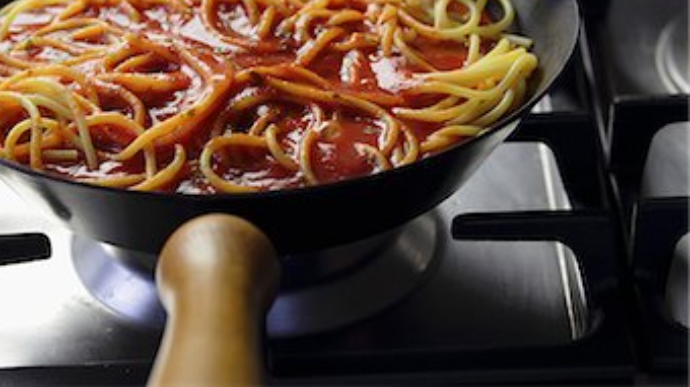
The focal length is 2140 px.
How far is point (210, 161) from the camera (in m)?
0.776
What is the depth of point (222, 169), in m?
0.780
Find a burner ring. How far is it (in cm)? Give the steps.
Pixel: (303, 278)
Endpoints: (84, 286), (425, 274)
Size in pixels = sqrt((425 - 84)^2 + (286 - 274)^2) = 341 px
True size: about 12.9 cm
Depth = focal length * true size / size in pixels = 2140 * 12.9 / 341 = 81.0 cm
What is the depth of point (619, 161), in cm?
84.1
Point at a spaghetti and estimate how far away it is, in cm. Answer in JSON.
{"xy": [234, 69], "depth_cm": 81.7}
